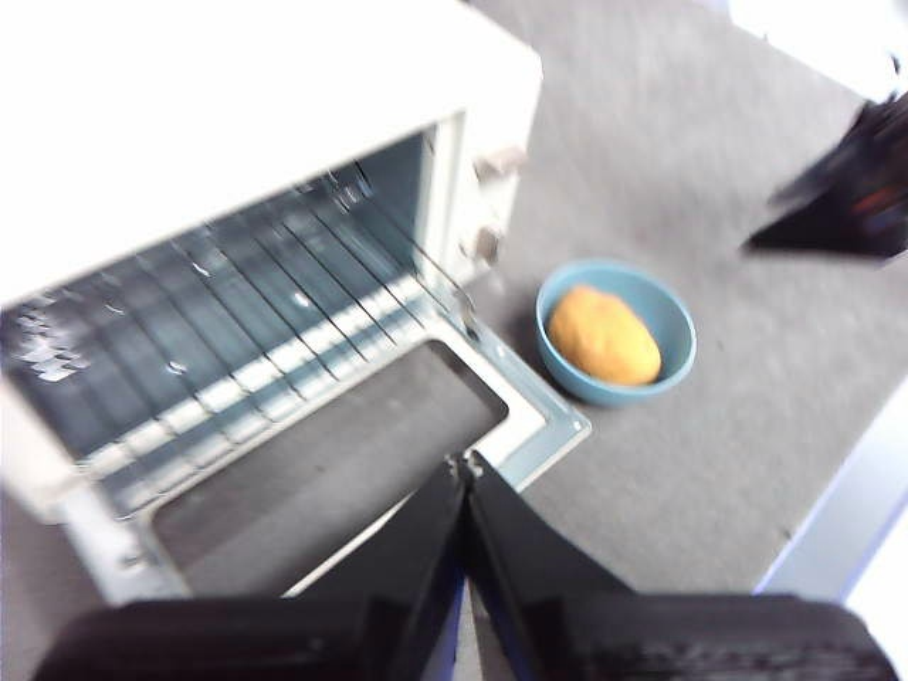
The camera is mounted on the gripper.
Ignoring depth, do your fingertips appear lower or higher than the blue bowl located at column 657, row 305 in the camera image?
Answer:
lower
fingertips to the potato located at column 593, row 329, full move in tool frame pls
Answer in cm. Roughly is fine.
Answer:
10 to the right; 9 down; 36 forward
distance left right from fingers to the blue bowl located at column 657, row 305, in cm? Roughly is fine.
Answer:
15 to the right
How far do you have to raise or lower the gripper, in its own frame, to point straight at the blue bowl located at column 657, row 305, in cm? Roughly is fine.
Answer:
8 down
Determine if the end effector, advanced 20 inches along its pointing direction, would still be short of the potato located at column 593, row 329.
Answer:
nope
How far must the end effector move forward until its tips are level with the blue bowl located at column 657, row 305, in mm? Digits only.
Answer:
390
